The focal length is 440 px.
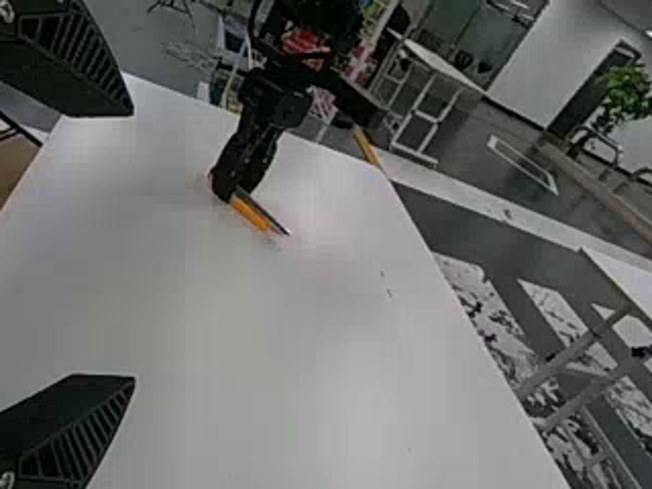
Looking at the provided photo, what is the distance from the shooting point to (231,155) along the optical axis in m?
0.547

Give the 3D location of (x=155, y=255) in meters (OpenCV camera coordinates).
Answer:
(-0.177, 0.012, 0.449)

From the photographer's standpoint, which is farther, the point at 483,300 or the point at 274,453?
the point at 483,300

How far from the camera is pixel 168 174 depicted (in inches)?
22.67

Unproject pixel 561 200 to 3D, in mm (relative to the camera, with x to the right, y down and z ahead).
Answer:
(2698, -506, 5257)

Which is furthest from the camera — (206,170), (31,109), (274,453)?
(31,109)

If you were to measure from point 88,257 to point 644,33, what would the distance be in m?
8.612

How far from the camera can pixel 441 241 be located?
2758 millimetres

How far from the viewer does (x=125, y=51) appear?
273.8cm

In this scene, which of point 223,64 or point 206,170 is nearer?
point 206,170

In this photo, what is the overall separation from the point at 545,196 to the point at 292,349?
206.46 inches

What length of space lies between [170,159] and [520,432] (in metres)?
0.555

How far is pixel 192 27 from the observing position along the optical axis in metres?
3.808

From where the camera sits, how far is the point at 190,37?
11.634ft

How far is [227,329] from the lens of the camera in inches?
16.58

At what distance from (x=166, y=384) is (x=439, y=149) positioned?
4.472 meters

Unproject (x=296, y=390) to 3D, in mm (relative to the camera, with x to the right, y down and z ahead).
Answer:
(-28, 134, 405)

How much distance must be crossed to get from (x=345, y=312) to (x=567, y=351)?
3.827 feet

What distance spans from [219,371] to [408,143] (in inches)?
151.68

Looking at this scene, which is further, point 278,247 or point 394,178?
point 394,178

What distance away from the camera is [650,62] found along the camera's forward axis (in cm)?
695.9

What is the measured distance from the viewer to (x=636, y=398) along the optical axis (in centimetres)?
237.6

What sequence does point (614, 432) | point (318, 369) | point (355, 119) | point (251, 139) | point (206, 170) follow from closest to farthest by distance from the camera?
point (318, 369) < point (355, 119) < point (251, 139) < point (206, 170) < point (614, 432)
